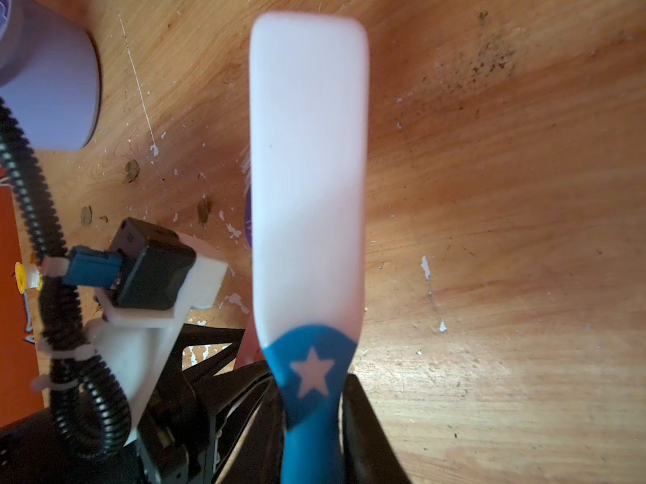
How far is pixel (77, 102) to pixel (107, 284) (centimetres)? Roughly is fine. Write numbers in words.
thirty-four centimetres
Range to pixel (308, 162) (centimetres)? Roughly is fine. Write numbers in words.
six centimetres
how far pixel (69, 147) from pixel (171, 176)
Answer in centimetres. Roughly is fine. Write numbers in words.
twenty-one centimetres
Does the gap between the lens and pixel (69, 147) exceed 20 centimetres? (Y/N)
Y
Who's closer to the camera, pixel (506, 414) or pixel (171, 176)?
pixel (506, 414)
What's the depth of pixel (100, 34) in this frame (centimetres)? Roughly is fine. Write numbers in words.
thirty-four centimetres
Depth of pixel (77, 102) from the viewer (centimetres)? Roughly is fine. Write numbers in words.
thirty-two centimetres
